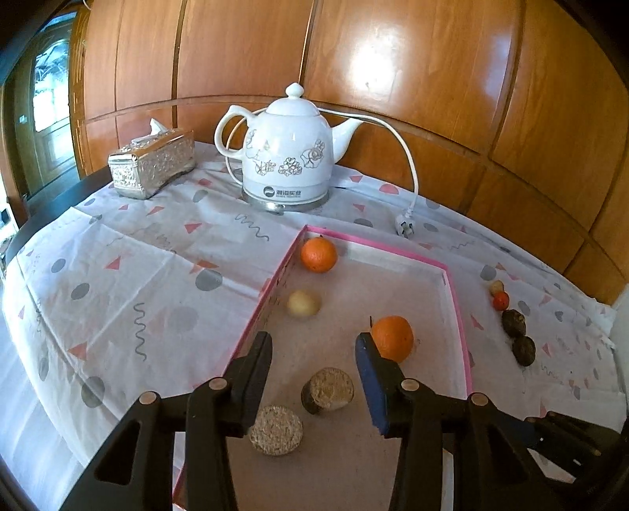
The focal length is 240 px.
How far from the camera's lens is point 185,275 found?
23.7cm

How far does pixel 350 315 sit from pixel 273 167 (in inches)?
8.84

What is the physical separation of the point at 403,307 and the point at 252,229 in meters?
0.206

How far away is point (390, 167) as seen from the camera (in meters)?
0.426

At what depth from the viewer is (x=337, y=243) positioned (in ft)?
0.940

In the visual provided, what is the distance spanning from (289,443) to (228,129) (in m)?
0.597

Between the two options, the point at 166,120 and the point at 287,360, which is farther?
the point at 166,120

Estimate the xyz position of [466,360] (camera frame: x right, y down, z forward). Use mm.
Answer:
(136, 76, 170)

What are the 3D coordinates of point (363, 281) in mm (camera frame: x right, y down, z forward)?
(58, 8, 264)

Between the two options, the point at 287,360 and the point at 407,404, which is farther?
the point at 287,360

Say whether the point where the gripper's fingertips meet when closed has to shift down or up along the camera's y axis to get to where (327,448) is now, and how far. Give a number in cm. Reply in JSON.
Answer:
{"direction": "down", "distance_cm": 8.8}

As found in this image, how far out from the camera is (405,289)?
0.263 metres

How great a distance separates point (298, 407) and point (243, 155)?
13.24 inches

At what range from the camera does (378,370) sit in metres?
0.083

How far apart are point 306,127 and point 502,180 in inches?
15.55

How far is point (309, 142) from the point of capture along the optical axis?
0.298 m

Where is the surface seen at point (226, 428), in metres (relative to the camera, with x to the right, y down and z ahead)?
(-0.027, 0.049, 0.061)

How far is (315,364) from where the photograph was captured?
18.6 centimetres

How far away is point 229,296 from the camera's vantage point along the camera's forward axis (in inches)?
8.93

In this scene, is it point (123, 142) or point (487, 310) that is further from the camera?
point (123, 142)

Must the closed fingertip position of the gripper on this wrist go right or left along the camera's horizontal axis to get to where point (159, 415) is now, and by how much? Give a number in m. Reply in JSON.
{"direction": "left", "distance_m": 0.049}

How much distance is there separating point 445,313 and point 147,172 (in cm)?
50.7

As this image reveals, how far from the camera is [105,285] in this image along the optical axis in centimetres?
20.7

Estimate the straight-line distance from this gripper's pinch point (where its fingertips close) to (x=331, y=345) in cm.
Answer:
7.7

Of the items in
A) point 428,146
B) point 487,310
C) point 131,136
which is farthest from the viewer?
point 131,136

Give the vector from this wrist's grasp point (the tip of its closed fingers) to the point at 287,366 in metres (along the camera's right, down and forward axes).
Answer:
(-0.019, 0.039, 0.050)

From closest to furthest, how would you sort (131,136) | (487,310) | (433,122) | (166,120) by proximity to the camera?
(487,310), (433,122), (166,120), (131,136)
